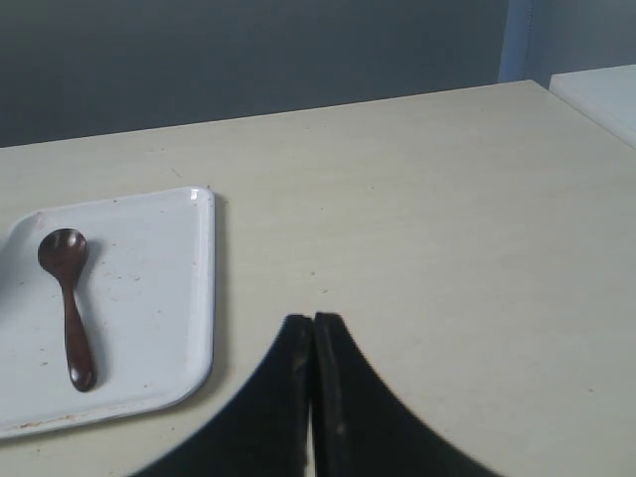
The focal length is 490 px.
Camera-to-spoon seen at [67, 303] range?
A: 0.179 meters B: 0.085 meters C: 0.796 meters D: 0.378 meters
D
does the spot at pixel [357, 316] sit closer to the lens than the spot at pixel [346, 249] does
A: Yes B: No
A
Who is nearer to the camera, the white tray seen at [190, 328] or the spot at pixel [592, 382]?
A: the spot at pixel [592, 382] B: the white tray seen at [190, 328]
A
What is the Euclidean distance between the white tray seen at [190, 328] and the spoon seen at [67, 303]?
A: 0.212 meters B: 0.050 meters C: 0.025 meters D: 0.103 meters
D
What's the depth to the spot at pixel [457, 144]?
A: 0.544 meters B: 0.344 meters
A
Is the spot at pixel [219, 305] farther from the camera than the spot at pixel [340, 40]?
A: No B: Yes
A
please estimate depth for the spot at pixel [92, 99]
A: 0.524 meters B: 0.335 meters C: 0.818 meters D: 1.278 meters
C
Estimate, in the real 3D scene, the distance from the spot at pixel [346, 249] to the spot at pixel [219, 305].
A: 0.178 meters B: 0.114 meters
B
